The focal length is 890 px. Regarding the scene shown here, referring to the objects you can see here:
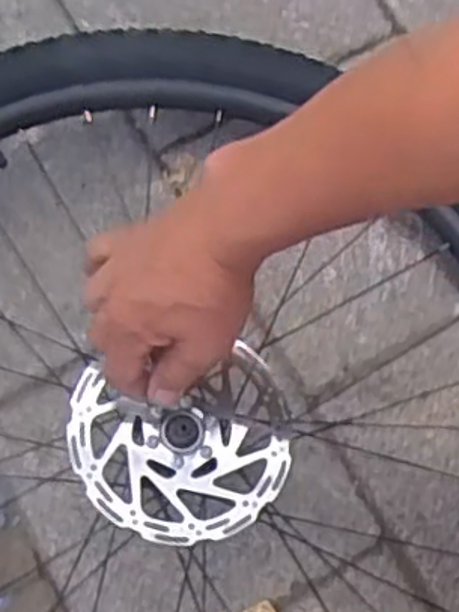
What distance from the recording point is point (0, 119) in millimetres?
706

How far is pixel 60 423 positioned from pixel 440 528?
316mm

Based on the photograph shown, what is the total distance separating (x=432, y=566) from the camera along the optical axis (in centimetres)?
68.5

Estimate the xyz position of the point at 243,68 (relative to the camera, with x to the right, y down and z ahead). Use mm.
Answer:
(9, -189, 758)

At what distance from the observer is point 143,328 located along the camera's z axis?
53.8 centimetres

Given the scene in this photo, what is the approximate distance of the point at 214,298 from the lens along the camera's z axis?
0.519 meters

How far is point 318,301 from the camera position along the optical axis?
2.501 feet

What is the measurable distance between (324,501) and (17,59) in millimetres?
417

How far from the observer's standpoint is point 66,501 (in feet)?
2.263

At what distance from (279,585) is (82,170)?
385 mm

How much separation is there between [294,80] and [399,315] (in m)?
0.211

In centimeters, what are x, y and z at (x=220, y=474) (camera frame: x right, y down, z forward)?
(-0.6, 11.8, 61.4)

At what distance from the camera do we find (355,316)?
0.773 m

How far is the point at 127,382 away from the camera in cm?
57.8

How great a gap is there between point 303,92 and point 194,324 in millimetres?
302

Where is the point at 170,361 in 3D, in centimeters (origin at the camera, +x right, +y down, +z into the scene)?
(-3.7, 3.6, 56.5)

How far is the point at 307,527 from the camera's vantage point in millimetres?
685
